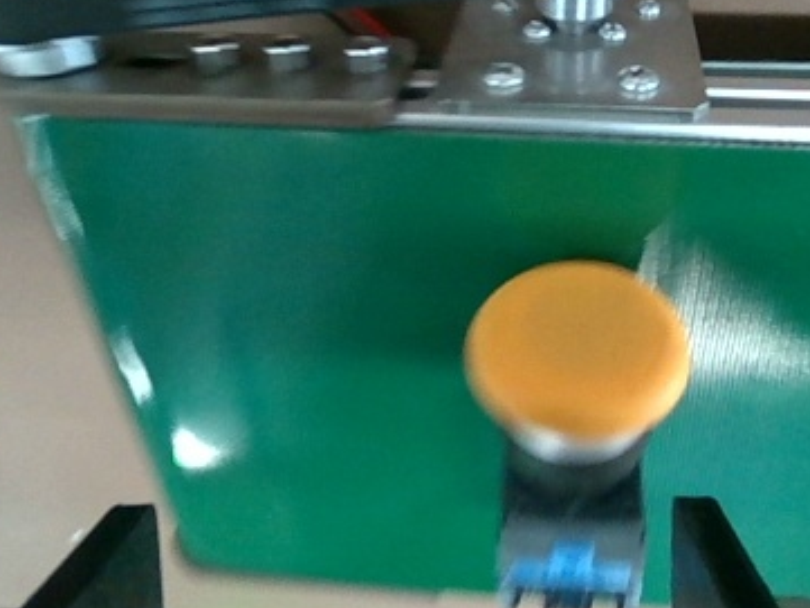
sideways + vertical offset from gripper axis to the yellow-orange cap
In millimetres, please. 28 millimeters right, then 33 millimeters up
